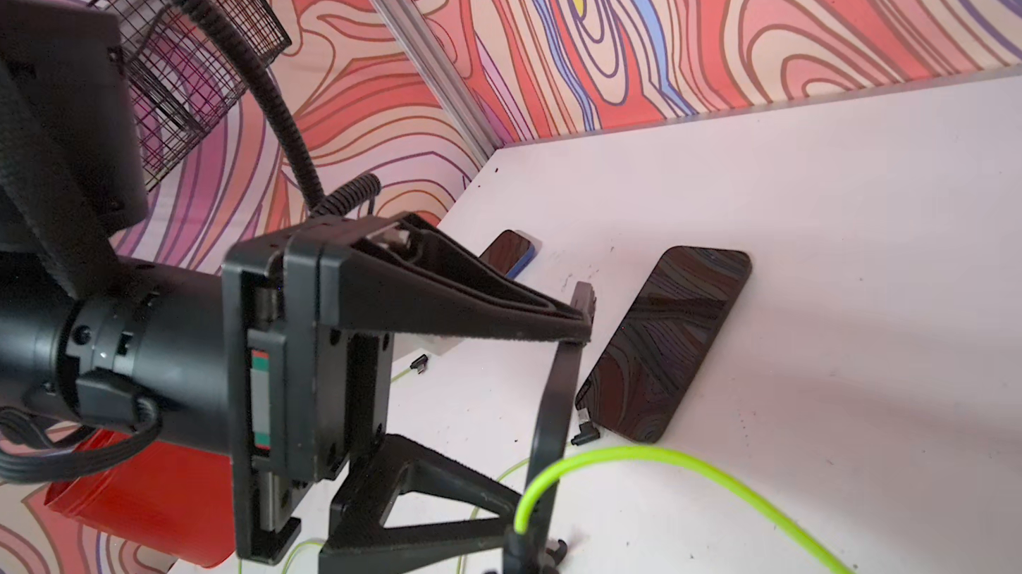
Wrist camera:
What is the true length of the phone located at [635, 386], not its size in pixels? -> 15.1 cm
